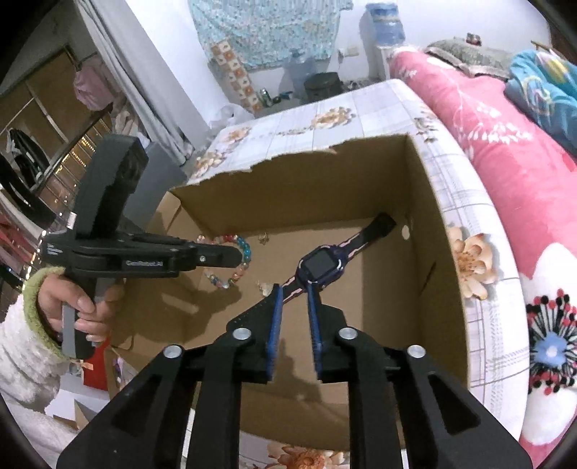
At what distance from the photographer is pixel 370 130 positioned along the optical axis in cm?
31.5

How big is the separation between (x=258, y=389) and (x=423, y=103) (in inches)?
19.36

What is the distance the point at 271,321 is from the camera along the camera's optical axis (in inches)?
3.50

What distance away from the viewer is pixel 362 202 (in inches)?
8.49

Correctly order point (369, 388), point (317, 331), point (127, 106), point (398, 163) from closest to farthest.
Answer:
point (369, 388) → point (317, 331) → point (398, 163) → point (127, 106)

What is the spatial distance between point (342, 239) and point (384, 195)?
0.210 feet

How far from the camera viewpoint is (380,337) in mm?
164

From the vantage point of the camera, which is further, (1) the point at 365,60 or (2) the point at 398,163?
(1) the point at 365,60

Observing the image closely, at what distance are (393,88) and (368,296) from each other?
1.420 feet

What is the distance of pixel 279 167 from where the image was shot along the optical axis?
197 mm

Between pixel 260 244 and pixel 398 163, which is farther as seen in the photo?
pixel 260 244

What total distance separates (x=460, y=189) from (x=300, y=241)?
0.192m

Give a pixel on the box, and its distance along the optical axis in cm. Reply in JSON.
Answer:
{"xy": [425, 202], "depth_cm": 13.8}

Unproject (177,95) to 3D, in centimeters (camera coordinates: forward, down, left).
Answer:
(131.3, -114.6, 93.0)

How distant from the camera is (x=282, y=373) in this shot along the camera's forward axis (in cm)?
17.2

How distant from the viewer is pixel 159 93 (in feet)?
4.124

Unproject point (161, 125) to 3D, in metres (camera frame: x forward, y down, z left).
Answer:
(1.459, -0.970, 1.135)

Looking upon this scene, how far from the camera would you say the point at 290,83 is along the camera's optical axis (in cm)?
165.7

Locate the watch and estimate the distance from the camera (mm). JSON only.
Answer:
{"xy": [320, 262], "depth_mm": 212}
